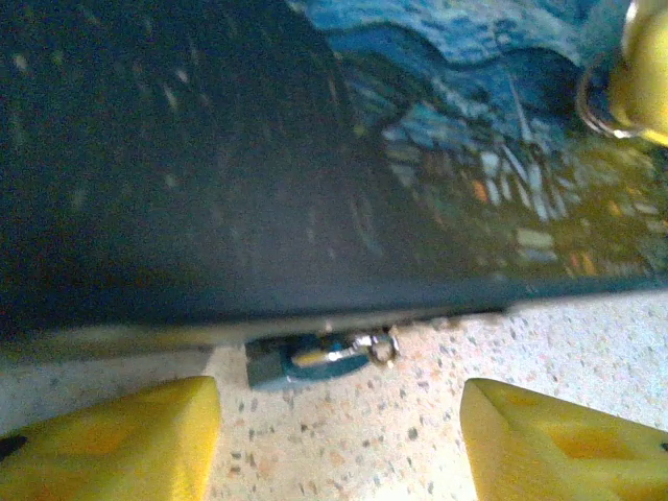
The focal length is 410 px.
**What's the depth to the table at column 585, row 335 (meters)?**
0.184 meters.

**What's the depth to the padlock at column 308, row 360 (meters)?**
0.078 meters.

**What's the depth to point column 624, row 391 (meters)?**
0.186 meters.

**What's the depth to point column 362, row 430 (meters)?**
0.117 meters.

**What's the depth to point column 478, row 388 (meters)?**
0.083 meters.

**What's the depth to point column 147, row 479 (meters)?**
0.061 meters.

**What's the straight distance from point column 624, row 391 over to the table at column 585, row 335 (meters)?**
They're about 0.033 meters apart.

